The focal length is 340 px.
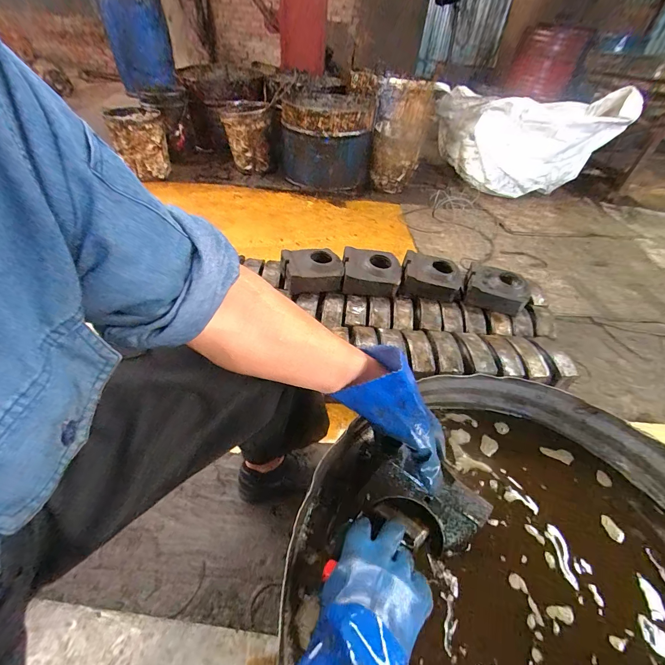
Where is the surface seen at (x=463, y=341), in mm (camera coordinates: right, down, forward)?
(385, 25, 1007)

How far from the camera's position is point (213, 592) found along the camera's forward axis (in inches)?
25.68

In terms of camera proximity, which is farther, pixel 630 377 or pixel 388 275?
pixel 630 377

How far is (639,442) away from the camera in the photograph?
51.7 centimetres

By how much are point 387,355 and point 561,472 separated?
38.9 centimetres

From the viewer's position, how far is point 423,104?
2.344m

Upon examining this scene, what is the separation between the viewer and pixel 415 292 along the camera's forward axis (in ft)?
3.685

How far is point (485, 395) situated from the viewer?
60.3cm

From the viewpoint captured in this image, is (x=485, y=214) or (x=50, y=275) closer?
(x=50, y=275)

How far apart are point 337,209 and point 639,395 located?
1.691 metres

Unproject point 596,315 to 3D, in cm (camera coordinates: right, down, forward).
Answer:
(115.8, -7.6, 150.1)

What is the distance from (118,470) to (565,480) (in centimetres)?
63.3

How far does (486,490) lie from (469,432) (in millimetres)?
100

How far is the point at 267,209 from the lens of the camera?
212.3 centimetres

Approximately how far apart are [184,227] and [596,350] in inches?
59.93

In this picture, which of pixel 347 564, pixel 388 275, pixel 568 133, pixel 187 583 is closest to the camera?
pixel 347 564

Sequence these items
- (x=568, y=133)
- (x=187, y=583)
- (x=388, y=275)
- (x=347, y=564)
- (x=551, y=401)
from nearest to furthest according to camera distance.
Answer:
(x=347, y=564) < (x=551, y=401) < (x=187, y=583) < (x=388, y=275) < (x=568, y=133)

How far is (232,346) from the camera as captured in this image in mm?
337

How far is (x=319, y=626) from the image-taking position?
0.298 metres

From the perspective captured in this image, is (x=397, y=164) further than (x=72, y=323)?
Yes

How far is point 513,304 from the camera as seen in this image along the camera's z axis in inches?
42.84

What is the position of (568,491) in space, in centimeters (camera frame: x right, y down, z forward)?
(36.6, 24.6, 53.0)

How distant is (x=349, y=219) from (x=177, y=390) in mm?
1830
